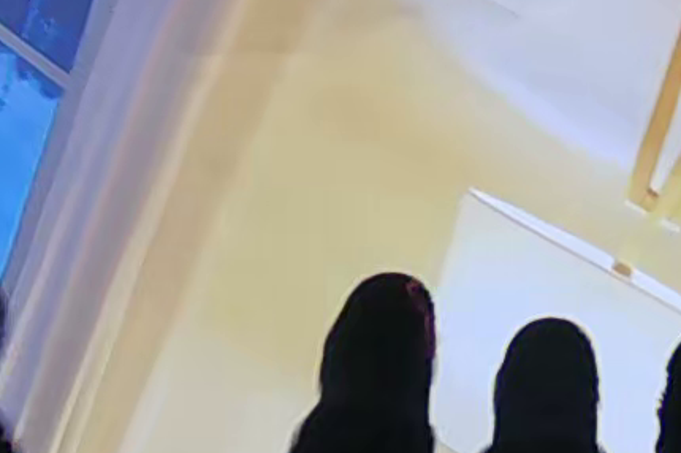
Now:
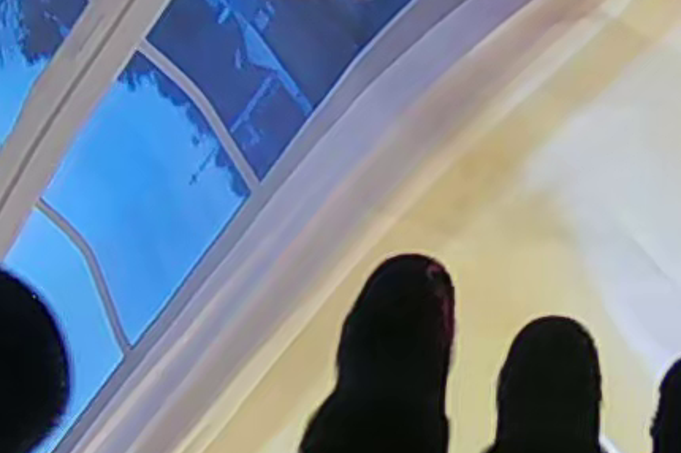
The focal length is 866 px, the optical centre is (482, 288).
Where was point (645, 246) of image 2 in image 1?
[490, 0]
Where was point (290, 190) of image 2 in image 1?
[104, 68]
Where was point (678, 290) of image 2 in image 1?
[534, 25]
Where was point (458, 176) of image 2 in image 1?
out of view
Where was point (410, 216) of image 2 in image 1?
[239, 47]
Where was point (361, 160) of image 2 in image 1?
[169, 11]
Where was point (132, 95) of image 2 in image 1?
out of view
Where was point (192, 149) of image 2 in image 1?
out of view
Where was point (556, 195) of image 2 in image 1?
out of view
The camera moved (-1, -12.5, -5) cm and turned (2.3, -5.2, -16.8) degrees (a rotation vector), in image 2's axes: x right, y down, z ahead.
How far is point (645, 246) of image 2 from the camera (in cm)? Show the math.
Same point in image 1: (490, 0)
Lens distortion: small
Corrected for the turn = (490, 0) rotated by (-2.3, 5.2, 16.8) degrees = (645, 61)
Parallax in y = 61 - 246 = -185 px
Pixels from centre = 61 - 288 = -227 px
Depth = (focal length * move down - pixels from centre * move ahead) / parallax = (866 * (-12.5) - (-227) * (-5)) / (-185) = (-10825 - 1135) / (-185) = -11960 / (-185) = 64.6 cm
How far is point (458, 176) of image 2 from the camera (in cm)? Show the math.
Same point in image 1: out of view, so can't triangulate
Estimated depth: about 70.3 cm
